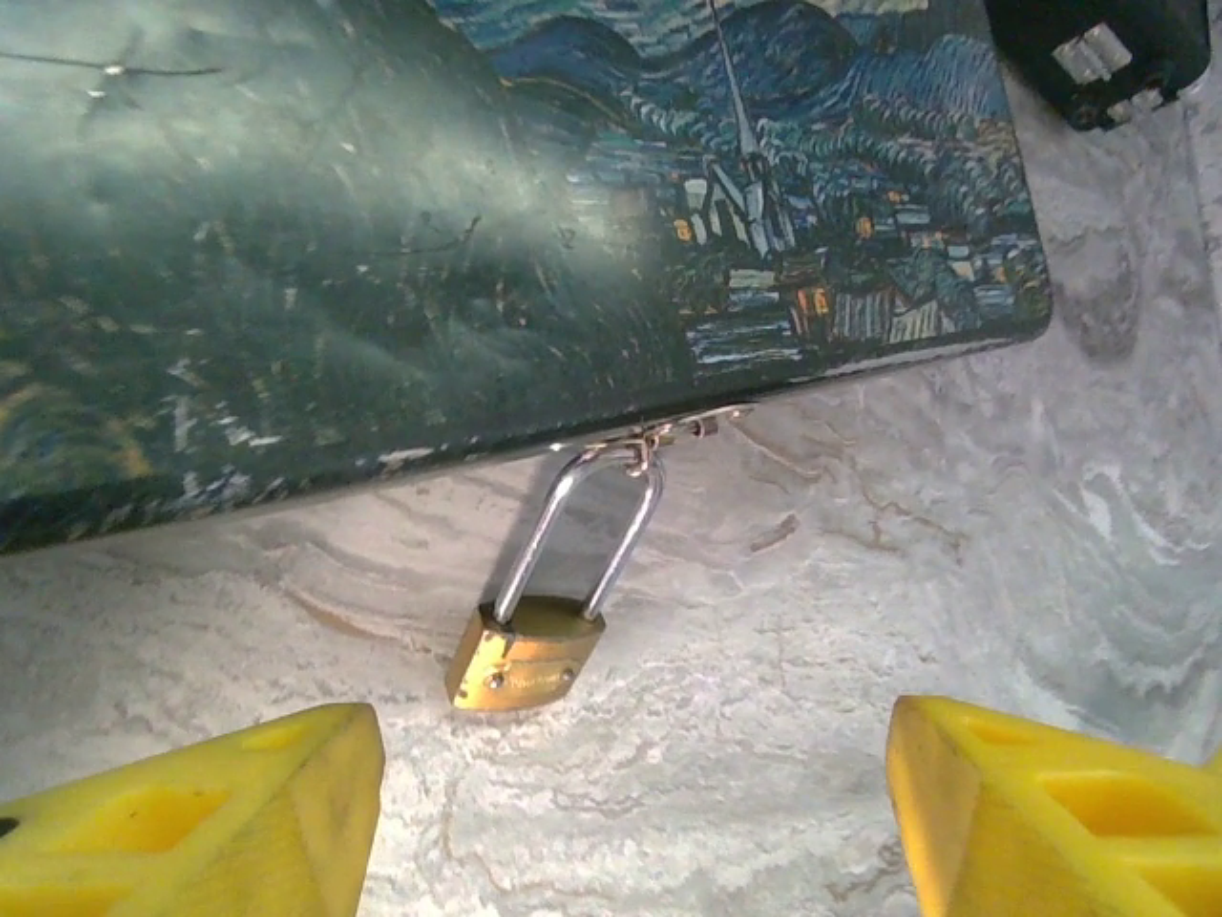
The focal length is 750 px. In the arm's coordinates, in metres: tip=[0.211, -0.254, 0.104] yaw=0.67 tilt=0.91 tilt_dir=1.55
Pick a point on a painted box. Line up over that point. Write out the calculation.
Painted box: at (575, 213)
Where the gripper would land: (361, 681)
Gap right in the picture ≈ -0.006 m (measured parallel to the ground, though from here the point appears right of the landing spot)
Gap up in the picture ≈ 0.070 m
Picture right, in the arm's axes = (cos(yaw), sin(yaw)) = (cos(0.67), sin(0.67)) = (0.784, 0.621)
Picture up, in the arm's axes = (-sin(yaw), cos(yaw)) = (-0.621, 0.784)
Move = gap right * picture right + gap up * picture up = -0.006 * (0.784, 0.621) + 0.070 * (-0.621, 0.784) = (-0.048, 0.051) m
New position = tip + move = (0.211, -0.254) + (-0.048, 0.051) = (0.163, -0.203) m
Distance to move = sqrt((-0.048)^2 + 0.051^2) = 0.070 m
Already lined up (within 0.02 m)? 0.070 >= 0.02, so no
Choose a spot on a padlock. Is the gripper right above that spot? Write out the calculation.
Padlock: at (526, 656)
Where the gripper would land: (361, 681)
Gap right in the picture ≈ 0.026 m
Gap up in the picture ≈ 0.006 m
Picture right, in the arm's axes = (cos(yaw), sin(yaw)) = (cos(0.67), sin(0.67)) = (0.784, 0.621)
Picture up, in the arm's axes = (-sin(yaw), cos(yaw)) = (-0.621, 0.784)
Move = gap right * picture right + gap up * picture up = 0.026 * (0.784, 0.621) + 0.006 * (-0.621, 0.784) = (0.017, 0.021) m
New position = tip + move = (0.211, -0.254) + (0.017, 0.021) = (0.228, -0.233) m
Distance to move = sqrt(0.017^2 + 0.021^2) = 0.027 m
Lined up (within 0.02 m)? 0.027 >= 0.02, so no
